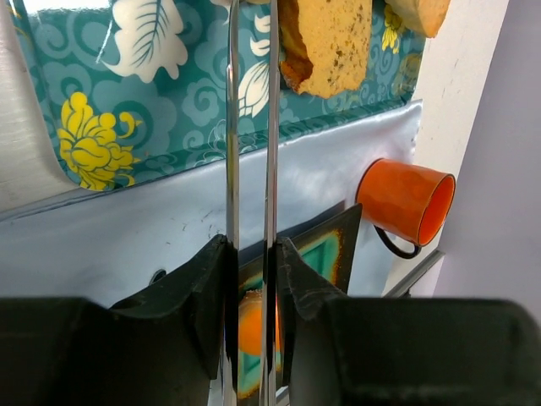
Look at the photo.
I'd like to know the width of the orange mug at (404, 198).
Roughly 4.4 in
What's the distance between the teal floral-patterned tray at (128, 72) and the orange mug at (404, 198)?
Roughly 11.9 in
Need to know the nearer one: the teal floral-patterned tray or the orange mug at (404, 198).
The teal floral-patterned tray
